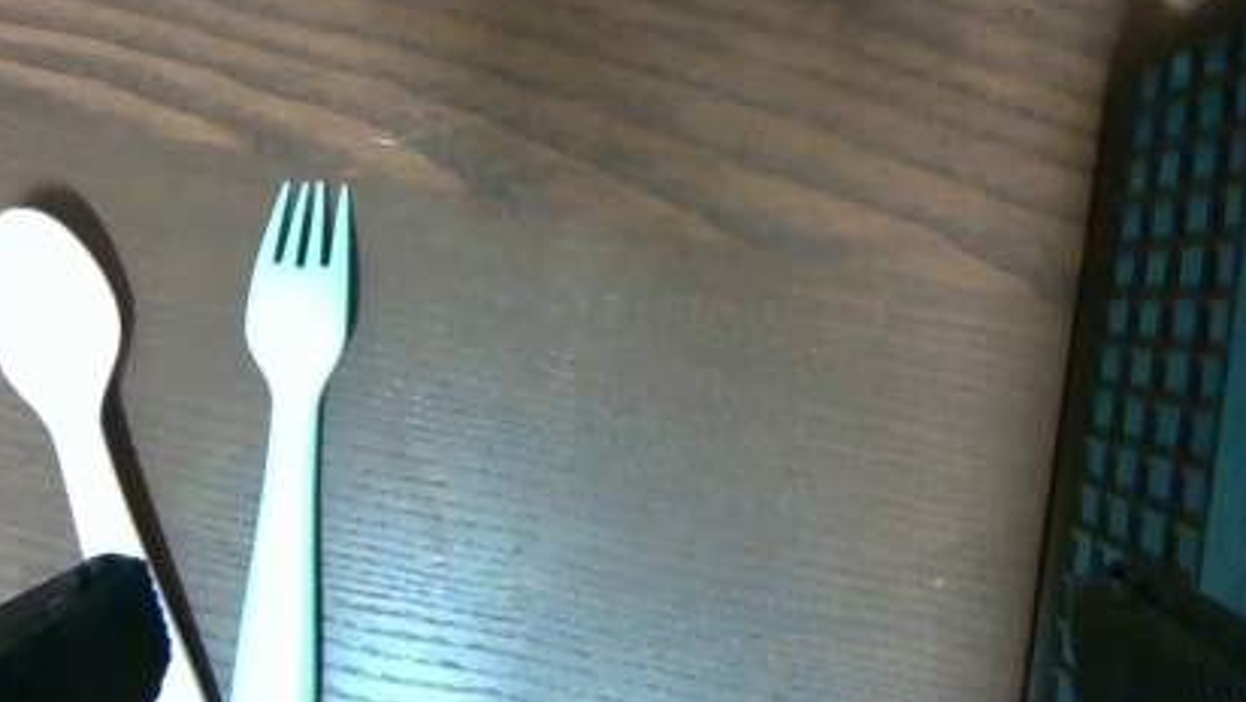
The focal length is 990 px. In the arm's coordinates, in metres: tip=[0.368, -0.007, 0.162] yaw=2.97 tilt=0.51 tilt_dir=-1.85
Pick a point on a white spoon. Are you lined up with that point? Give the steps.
White spoon: at (49, 310)
Going straight down, the gripper lands at: (561, 422)
Error right in the image ~ -0.134 m
Error up in the image ~ 0.028 m
Image right, in the arm's axes = (cos(yaw), sin(yaw)) = (cos(2.97), sin(2.97)) = (-0.985, 0.171)
Image up, in the arm's axes = (-sin(yaw), cos(yaw)) = (-0.171, -0.985)
Move = error right * image right + error up * image up = -0.134 * (-0.985, 0.171) + 0.028 * (-0.171, -0.985) = (0.127, -0.050) m
New position = tip + move = (0.368, -0.007) + (0.127, -0.050) = (0.495, -0.057) m
Length of the move = sqrt(0.127**2 + (-0.050)**2) = 0.136 m
Lined up (within 0.02 m)? 0.136 >= 0.02, so no
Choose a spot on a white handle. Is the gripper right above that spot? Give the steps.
White handle: at (273, 688)
Going straight down, the gripper lands at: (561, 422)
Error right in the image ~ -0.075 m
Error up in the image ~ -0.071 m
Image right, in the arm's axes = (cos(yaw), sin(yaw)) = (cos(2.97), sin(2.97)) = (-0.985, 0.171)
Image up, in the arm's axes = (-sin(yaw), cos(yaw)) = (-0.171, -0.985)
Move = error right * image right + error up * image up = -0.075 * (-0.985, 0.171) + (-0.071) * (-0.171, -0.985) = (0.086, 0.057) m
New position = tip + move = (0.368, -0.007) + (0.086, 0.057) = (0.454, 0.050) m
Length of the move = sqrt(0.086**2 + 0.057**2) = 0.103 m
Lined up (within 0.02 m)? 0.103 >= 0.02, so no
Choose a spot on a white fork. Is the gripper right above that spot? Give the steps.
White fork: at (300, 279)
Going straight down, the gripper lands at: (561, 422)
Error right in the image ~ -0.069 m
Error up in the image ~ 0.037 m
Image right, in the arm's axes = (cos(yaw), sin(yaw)) = (cos(2.97), sin(2.97)) = (-0.985, 0.171)
Image up, in the arm's axes = (-sin(yaw), cos(yaw)) = (-0.171, -0.985)
Move = error right * image right + error up * image up = -0.069 * (-0.985, 0.171) + 0.037 * (-0.171, -0.985) = (0.062, -0.048) m
New position = tip + move = (0.368, -0.007) + (0.062, -0.048) = (0.430, -0.055) m
Length of the move = sqrt(0.062**2 + (-0.048)**2) = 0.078 m
Lined up (within 0.02 m)? 0.078 >= 0.02, so no
